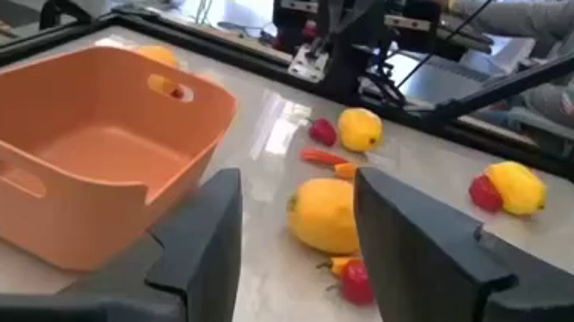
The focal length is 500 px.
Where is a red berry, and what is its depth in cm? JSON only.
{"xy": [356, 284], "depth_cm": 34.6}
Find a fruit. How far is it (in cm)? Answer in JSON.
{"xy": [321, 201], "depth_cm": 37.9}
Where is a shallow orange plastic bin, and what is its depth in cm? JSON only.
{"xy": [80, 147], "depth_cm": 42.9}
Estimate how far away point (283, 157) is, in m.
0.529
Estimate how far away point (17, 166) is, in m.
0.268
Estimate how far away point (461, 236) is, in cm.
7.2
